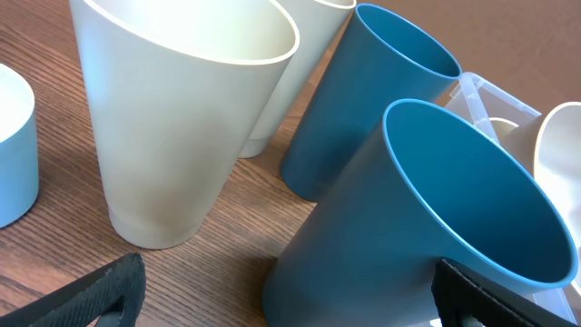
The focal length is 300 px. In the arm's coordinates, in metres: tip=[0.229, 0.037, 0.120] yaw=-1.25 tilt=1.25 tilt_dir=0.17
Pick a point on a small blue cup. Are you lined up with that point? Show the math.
Small blue cup: pixel (19, 153)
Spot straight below the gripper: below the picture
Gap right in the picture ~ -0.123 m
Gap up in the picture ~ 0.066 m
Picture right, in the arm's axes = (cos(yaw), sin(yaw)) = (cos(-1.25), sin(-1.25)) = (0.315, -0.949)
Picture up, in the arm's axes = (-sin(yaw), cos(yaw)) = (0.949, 0.315)
Move = gap right * picture right + gap up * picture up = -0.123 * (0.315, -0.949) + 0.066 * (0.949, 0.315) = (0.024, 0.138) m
Goal = tip + move = (0.229, 0.037) + (0.024, 0.138) = (0.253, 0.175) m
Distance to move = sqrt(0.024**2 + 0.138**2) = 0.140 m
Lined up (within 0.02 m)? 0.140 >= 0.02, so no
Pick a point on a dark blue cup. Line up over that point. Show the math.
Dark blue cup: pixel (392, 64)
Spot straight below the gripper: below the picture
Gap right in the picture ~ 0.059 m
Gap up in the picture ~ 0.136 m
Picture right, in the arm's axes = (cos(yaw), sin(yaw)) = (cos(-1.25), sin(-1.25)) = (0.315, -0.949)
Picture up, in the arm's axes = (-sin(yaw), cos(yaw)) = (0.949, 0.315)
Move = gap right * picture right + gap up * picture up = 0.059 * (0.315, -0.949) + 0.136 * (0.949, 0.315) = (0.148, -0.013) m
Goal = tip + move = (0.229, 0.037) + (0.148, -0.013) = (0.377, 0.024) m
Distance to move = sqrt(0.148**2 + (-0.013)**2) = 0.149 m
Already lined up (within 0.02 m)? 0.149 >= 0.02, so no
